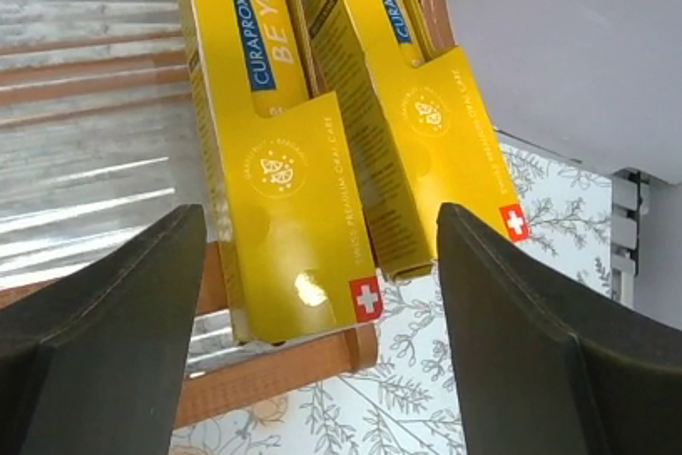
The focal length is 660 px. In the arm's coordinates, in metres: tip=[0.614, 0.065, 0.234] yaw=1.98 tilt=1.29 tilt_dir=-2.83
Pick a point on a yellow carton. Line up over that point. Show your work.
Yellow carton: pixel (296, 256)
Spot straight below the gripper: (293, 238)
Offset right in the picture ≈ 0.002 m
Offset up in the picture ≈ -0.004 m
Picture right, in the arm's axes = (cos(yaw), sin(yaw)) = (cos(1.98), sin(1.98)) = (-0.398, 0.917)
Picture up, in the arm's axes = (-sin(yaw), cos(yaw)) = (-0.917, -0.398)
Move = offset right × picture right + offset up × picture up = 0.002 × (-0.398, 0.917) + (-0.004) × (-0.917, -0.398) = (0.003, 0.003) m
Goal = tip + move = (0.614, 0.065) + (0.003, 0.003) = (0.617, 0.068) m
Distance to move = √(0.003² + 0.003²) = 0.004 m
Lined up to begin with (within 0.02 m)? 0.004 < 0.02, so yes
